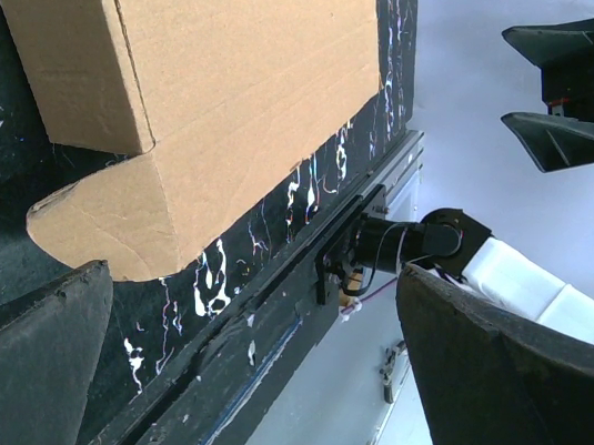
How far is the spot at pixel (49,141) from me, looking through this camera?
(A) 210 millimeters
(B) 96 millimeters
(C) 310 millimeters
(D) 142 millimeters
A
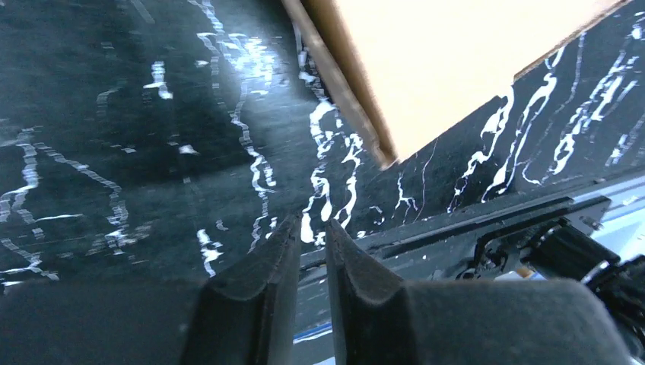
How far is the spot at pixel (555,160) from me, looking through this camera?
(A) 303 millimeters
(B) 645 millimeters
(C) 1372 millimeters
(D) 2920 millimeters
A
